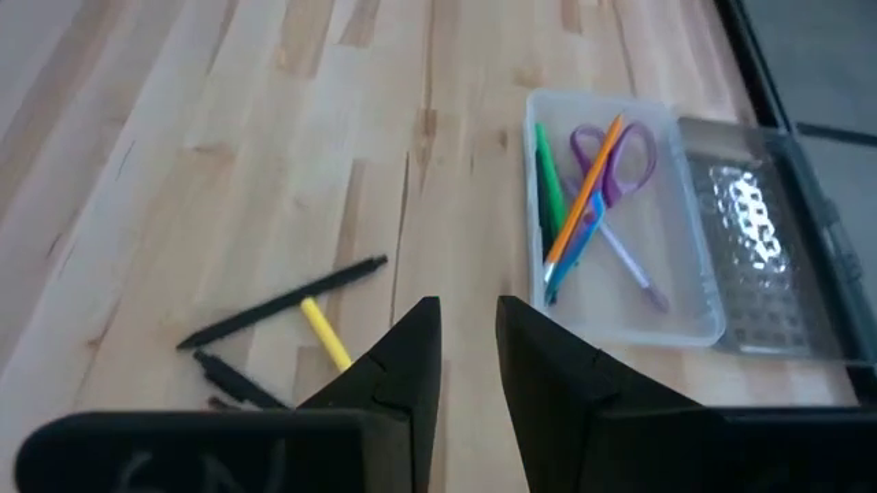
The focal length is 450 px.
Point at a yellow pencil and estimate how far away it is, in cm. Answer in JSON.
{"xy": [315, 315], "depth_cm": 29.4}
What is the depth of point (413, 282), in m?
0.32
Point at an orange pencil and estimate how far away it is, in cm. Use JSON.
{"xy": [573, 218], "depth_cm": 33.9}
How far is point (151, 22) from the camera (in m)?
0.40
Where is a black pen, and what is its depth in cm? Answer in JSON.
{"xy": [363, 267], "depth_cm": 31.4}
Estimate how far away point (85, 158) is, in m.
0.33
